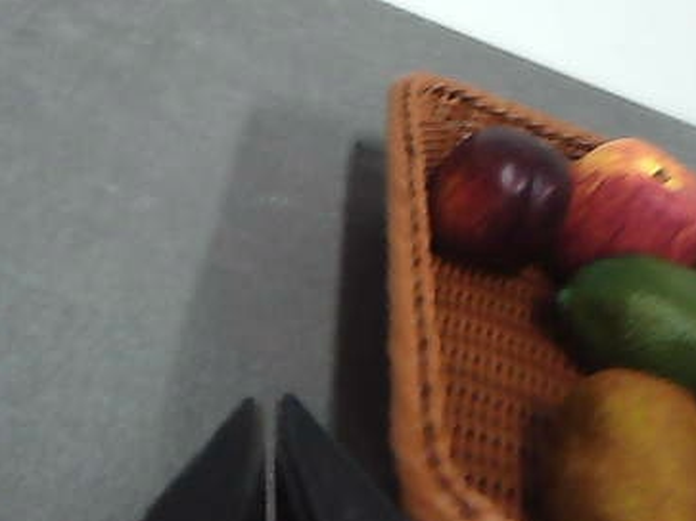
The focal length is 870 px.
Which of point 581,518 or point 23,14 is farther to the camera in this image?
point 23,14

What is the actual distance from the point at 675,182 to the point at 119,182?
0.817 feet

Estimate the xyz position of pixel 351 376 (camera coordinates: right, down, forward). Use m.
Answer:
(0.001, 0.044, 0.336)

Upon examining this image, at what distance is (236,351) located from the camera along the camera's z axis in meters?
0.320

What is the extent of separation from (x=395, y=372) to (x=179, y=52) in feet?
0.994

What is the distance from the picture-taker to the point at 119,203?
36.0cm

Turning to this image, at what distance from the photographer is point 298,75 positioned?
1.767ft

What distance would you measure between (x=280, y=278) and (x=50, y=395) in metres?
0.121

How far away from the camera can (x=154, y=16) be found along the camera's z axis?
52.2 centimetres

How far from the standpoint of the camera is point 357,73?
57.8 centimetres

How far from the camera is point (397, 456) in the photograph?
23.5 cm

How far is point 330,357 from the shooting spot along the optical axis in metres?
0.340

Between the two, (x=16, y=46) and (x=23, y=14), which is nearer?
(x=16, y=46)

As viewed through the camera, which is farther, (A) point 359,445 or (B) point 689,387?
(B) point 689,387

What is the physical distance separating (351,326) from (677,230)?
15.1cm

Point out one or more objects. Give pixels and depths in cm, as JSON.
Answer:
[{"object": "wifruit", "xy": [637, 470], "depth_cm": 27.5}, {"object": "dark purple fruit", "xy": [497, 194], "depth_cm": 38.0}, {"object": "green fruit", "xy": [660, 322], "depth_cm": 35.8}, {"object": "red apple", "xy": [637, 202], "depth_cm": 39.5}]

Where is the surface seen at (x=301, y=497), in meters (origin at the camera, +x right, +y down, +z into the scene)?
(-0.005, 0.025, 0.095)

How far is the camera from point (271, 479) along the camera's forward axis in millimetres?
273
